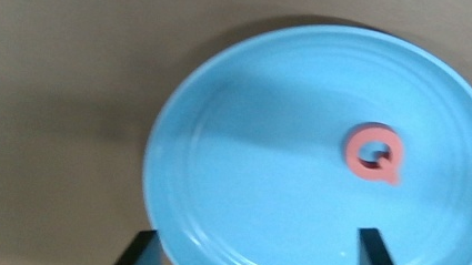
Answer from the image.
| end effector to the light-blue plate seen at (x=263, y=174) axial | 8.9 centimetres |
